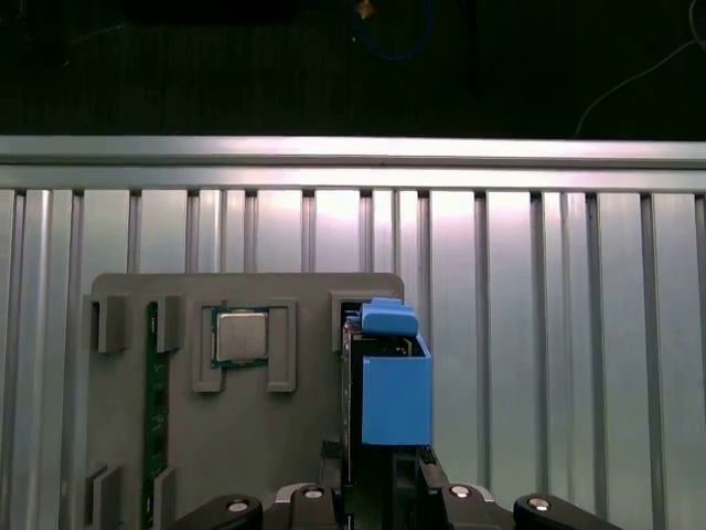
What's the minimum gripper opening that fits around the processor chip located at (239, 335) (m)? Around 0.031 meters, I'd say.
